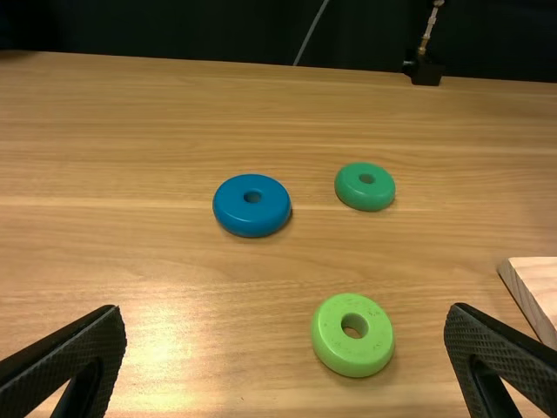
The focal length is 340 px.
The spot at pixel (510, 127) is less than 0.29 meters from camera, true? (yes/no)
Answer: No.
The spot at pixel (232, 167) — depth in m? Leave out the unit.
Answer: 0.352
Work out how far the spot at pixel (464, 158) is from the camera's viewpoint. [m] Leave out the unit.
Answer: 0.402
